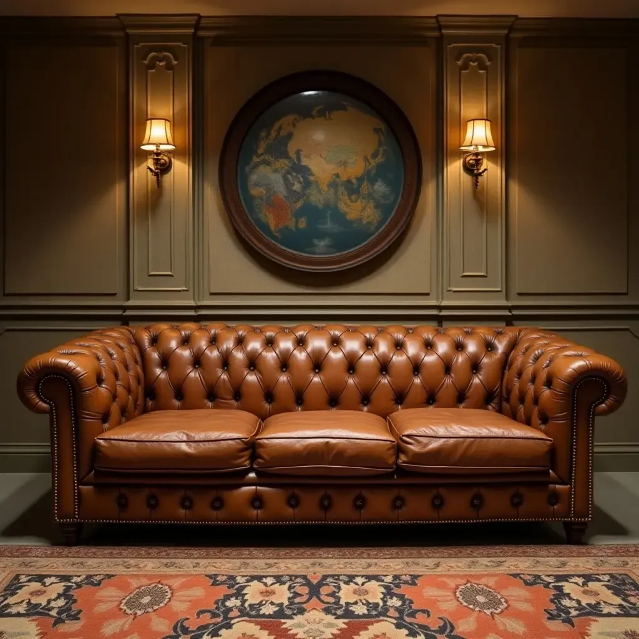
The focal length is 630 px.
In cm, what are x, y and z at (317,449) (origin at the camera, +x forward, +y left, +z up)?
(234, 1, -48)

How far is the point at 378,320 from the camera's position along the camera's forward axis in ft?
11.2

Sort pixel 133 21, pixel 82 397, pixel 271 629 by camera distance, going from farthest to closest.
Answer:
1. pixel 133 21
2. pixel 82 397
3. pixel 271 629

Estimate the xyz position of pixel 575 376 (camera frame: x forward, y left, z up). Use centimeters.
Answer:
(238, -96, -21)

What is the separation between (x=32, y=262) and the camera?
11.3 ft

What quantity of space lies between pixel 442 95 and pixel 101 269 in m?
2.06

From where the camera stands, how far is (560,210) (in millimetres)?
3438

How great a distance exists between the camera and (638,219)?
11.4ft

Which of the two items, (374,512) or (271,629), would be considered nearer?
(271,629)

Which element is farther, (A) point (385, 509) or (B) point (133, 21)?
(B) point (133, 21)

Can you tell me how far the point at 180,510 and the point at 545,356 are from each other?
5.21ft

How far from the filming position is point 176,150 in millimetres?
3357

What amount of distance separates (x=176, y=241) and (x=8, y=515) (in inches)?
60.2

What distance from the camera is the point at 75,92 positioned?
341 centimetres

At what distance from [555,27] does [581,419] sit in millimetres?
2193

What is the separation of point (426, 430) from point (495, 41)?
2.18m

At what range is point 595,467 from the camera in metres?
3.47

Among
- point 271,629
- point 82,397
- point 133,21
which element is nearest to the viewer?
point 271,629

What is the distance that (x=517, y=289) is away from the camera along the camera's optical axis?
3436 mm

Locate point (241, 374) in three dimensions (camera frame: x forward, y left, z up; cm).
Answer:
(297, 36, -26)

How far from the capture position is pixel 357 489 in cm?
240

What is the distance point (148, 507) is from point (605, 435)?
248 cm
